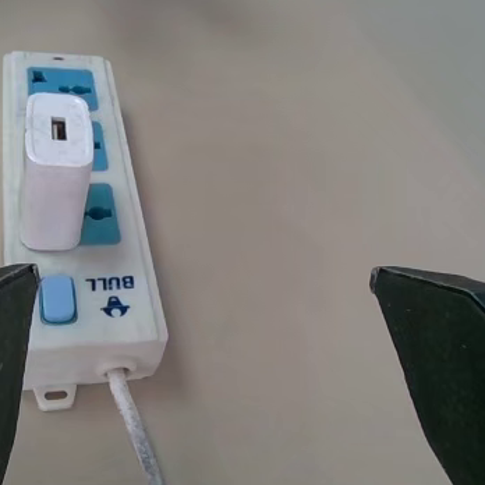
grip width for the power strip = 58 millimetres
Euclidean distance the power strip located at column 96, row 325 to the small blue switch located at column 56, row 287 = 20 millimetres
